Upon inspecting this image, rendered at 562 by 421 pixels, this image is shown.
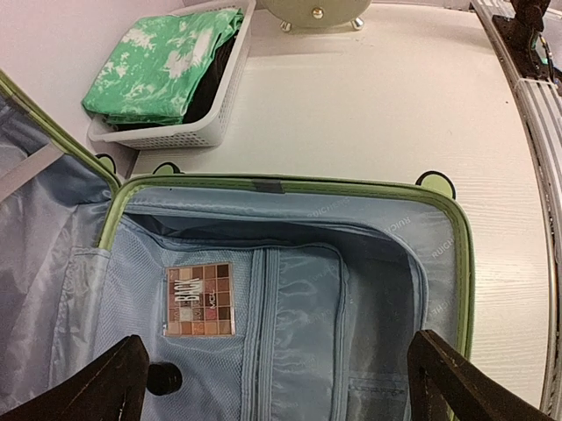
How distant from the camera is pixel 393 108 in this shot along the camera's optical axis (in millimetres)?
441

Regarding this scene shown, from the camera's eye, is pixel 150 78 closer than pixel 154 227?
No

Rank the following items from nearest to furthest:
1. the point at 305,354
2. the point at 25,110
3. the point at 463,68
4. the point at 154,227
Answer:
the point at 25,110
the point at 305,354
the point at 154,227
the point at 463,68

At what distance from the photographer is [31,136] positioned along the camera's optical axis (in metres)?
0.274

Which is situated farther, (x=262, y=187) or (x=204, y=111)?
(x=204, y=111)

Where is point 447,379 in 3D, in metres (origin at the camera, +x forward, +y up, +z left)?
(0.062, -0.048, -0.048)

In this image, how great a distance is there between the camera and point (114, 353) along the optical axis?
3.08 inches

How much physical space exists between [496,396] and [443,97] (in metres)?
0.502

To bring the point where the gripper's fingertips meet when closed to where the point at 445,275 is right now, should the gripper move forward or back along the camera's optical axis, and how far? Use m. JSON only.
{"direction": "forward", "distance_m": 0.149}

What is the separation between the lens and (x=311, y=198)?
0.303 meters

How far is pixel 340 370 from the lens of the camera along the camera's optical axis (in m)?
0.315

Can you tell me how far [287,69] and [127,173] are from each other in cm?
36.7

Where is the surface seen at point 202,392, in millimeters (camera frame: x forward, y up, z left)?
(340, -250, 93)

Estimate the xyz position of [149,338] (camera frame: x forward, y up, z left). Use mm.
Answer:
(373, -190, 174)

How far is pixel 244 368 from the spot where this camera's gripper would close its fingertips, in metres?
0.290

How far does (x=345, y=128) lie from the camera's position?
0.447 metres

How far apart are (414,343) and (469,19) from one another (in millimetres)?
737

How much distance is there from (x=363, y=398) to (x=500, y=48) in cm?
67.9

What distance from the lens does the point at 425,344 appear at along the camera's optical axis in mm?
79

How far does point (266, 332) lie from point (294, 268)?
9.0 cm

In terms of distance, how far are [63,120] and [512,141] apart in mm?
736

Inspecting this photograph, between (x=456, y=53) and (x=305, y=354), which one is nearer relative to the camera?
(x=305, y=354)

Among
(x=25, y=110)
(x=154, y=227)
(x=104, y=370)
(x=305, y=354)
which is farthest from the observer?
(x=154, y=227)

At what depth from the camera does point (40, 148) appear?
0.290 metres

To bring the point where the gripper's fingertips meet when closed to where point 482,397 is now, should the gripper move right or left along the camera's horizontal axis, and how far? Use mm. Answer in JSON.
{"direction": "right", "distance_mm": 51}

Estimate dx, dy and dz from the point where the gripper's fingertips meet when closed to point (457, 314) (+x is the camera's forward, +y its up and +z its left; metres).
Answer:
(0.129, -0.046, -0.167)

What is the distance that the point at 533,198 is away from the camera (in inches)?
12.94
